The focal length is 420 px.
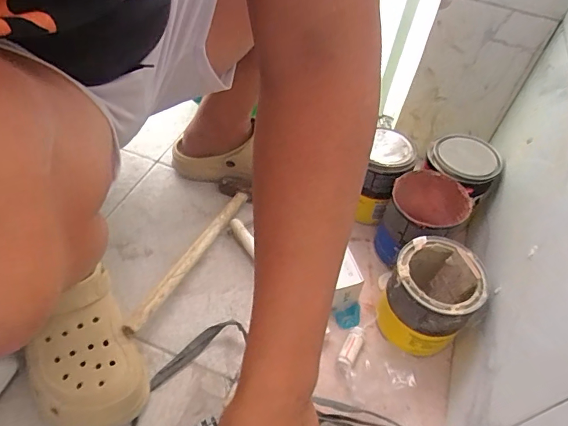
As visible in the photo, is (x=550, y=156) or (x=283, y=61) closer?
(x=283, y=61)

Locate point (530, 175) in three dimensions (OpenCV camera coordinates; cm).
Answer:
(31.0, -4.7, 52.3)

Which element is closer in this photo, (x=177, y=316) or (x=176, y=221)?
(x=177, y=316)

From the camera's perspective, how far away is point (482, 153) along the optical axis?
0.635 meters

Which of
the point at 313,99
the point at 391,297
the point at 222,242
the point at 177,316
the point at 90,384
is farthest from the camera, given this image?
the point at 222,242

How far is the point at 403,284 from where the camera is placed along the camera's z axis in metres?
0.482

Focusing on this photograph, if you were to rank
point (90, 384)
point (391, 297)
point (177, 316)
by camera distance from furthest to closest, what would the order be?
point (177, 316) → point (391, 297) → point (90, 384)

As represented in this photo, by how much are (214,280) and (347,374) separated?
0.233 m

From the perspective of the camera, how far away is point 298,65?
0.943 ft

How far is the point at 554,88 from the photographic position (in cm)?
52.5

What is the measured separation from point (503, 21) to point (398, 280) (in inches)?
16.74

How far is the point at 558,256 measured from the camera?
0.382 m

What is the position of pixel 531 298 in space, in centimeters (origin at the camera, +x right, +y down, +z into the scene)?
(23.9, 8.3, 40.2)

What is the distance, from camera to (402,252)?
0.512m

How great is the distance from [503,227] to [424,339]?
18.3 cm

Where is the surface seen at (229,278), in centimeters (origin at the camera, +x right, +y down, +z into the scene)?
(-8.1, 9.8, 62.2)

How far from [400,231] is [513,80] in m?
0.331

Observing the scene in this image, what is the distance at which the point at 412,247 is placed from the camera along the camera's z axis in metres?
0.523

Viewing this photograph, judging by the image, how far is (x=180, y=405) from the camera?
50.3 cm

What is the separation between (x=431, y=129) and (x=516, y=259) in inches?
14.37

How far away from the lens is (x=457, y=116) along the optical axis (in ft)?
2.430

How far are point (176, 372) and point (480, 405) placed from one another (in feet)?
1.148
